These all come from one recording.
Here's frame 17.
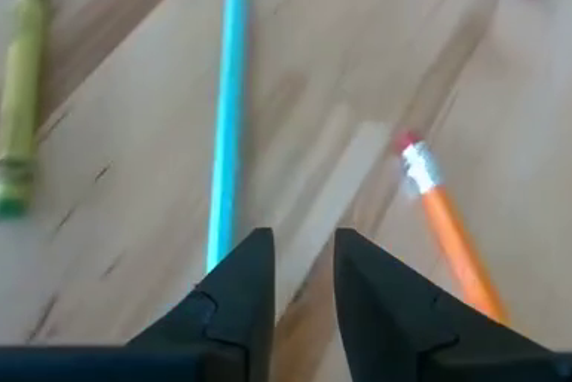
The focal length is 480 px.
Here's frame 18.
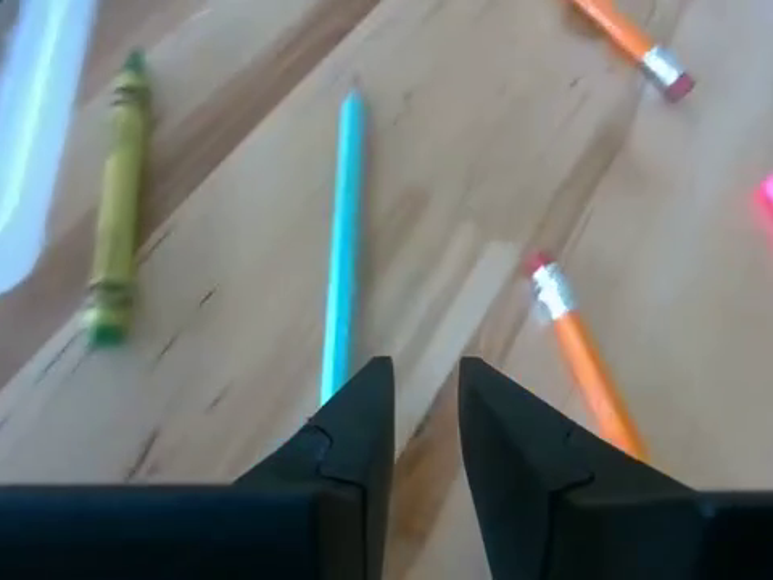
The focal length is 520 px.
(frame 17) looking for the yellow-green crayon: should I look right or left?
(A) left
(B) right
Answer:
A
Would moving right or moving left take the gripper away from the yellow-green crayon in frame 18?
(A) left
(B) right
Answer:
B
